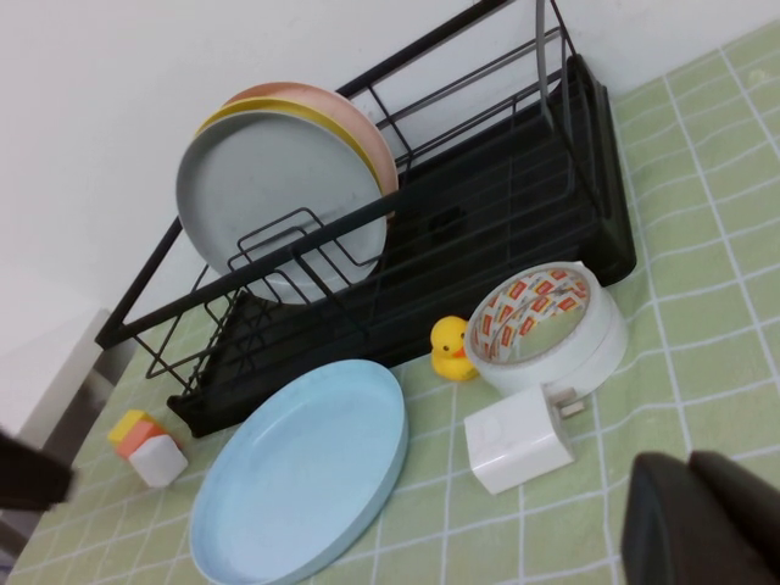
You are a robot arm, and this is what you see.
[request] Which half of the picture (right or left) would you mask so that the tape roll disappears?
[reply] right
[request] If a slot were cut just big enough for the tape roll to pass through lying flat, could the white block at pixel (516, 438) also pass through it?
[reply] yes
[request] In the sentence 'the tape roll is ___ than the white block at pixel (516, 438)', which word makes the sentence false, bigger or smaller?
[reply] smaller
[request] If this photo were printed and then turned round through a half circle, which side would the white block at pixel (516, 438) be on, right or left?
[reply] left
